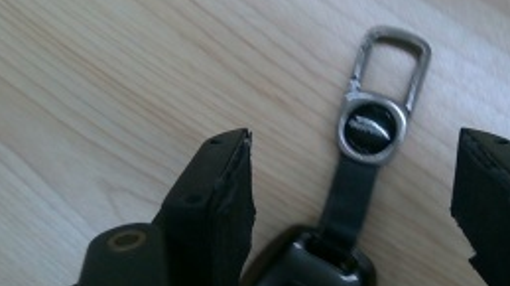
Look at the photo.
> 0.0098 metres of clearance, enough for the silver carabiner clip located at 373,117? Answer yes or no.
no
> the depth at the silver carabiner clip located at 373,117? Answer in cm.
13.0 centimetres
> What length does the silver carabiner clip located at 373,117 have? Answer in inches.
1.7 inches
